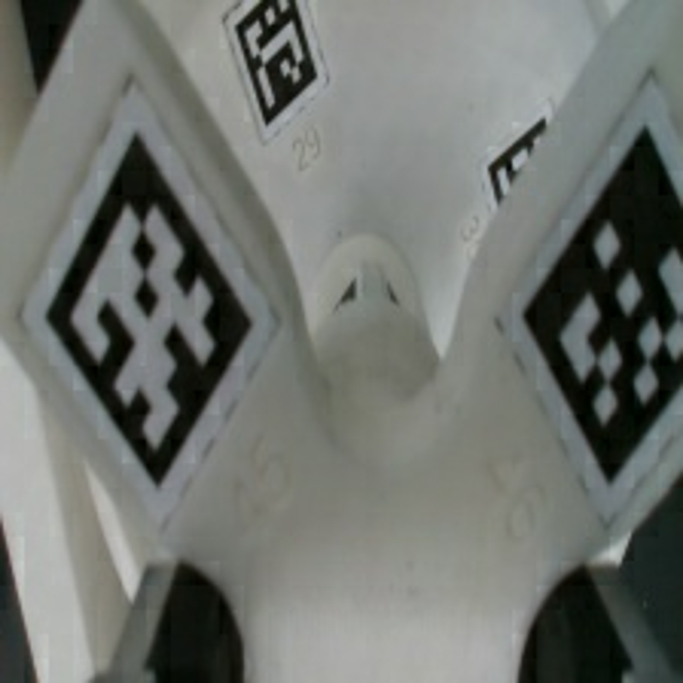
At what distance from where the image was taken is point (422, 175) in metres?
0.167

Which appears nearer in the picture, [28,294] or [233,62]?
[28,294]

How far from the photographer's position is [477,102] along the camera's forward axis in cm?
16.3

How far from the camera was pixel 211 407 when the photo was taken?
0.210 ft

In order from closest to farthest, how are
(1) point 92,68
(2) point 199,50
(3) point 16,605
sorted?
(1) point 92,68 < (2) point 199,50 < (3) point 16,605

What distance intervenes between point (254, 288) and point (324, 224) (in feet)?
0.356

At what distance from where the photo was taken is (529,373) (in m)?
0.063

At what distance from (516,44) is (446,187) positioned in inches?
1.34

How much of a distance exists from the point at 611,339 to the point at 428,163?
11.0cm

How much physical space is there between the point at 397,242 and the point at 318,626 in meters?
0.111

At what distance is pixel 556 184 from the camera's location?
0.195 ft

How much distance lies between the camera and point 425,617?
0.229 ft

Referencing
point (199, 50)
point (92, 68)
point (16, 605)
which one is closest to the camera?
point (92, 68)

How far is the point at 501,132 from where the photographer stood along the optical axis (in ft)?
0.539

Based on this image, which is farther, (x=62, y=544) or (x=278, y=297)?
(x=62, y=544)

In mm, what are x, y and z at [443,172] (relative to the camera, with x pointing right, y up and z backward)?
(34, 32, -167)

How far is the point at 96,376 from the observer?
0.063 metres

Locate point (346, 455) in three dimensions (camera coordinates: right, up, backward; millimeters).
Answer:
(0, -9, -66)

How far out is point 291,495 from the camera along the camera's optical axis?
0.067 m

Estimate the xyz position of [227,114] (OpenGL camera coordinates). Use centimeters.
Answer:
(-4.1, 4.2, -16.4)

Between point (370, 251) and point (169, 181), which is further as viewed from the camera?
point (370, 251)

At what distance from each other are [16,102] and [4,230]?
0.119m

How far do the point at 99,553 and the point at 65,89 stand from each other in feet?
0.475
